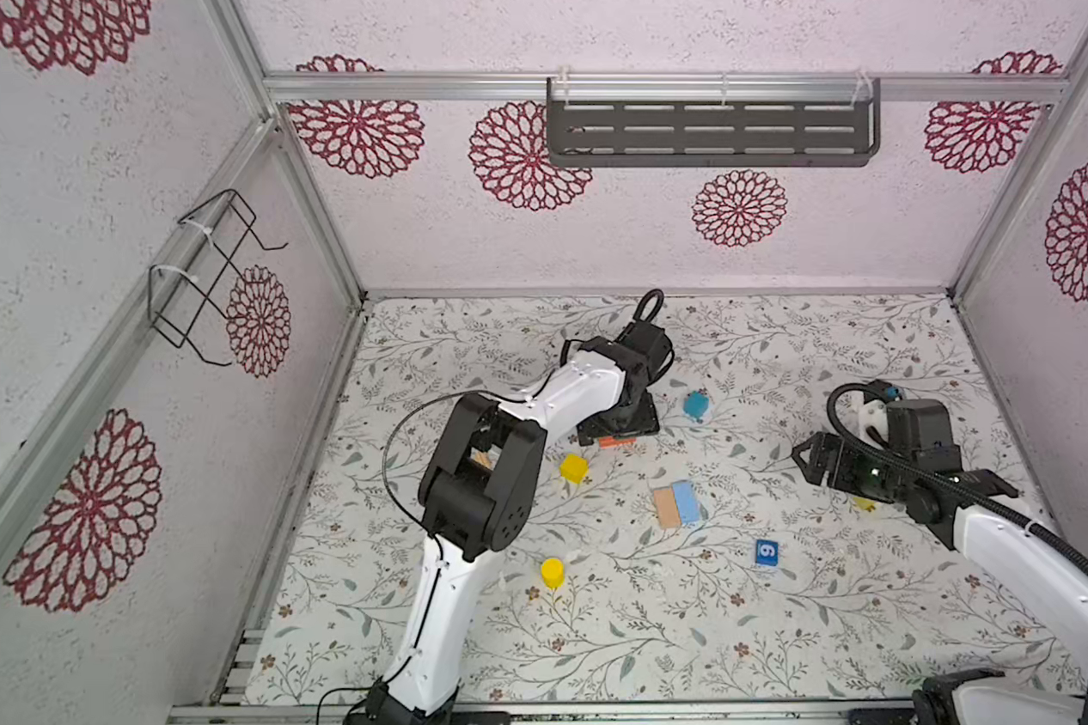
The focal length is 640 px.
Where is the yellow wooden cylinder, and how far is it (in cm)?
(552, 572), 86.8 cm
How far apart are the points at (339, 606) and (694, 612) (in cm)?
47.9
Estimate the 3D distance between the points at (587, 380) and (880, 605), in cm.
52.4
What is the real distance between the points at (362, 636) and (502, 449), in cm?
41.6
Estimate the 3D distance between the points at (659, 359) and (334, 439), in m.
0.56
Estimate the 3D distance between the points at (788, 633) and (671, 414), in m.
0.38
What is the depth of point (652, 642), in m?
0.84
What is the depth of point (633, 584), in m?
0.88
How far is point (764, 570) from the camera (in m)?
0.89
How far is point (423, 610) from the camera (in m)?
0.62
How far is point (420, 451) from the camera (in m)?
1.02
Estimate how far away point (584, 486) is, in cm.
97.9
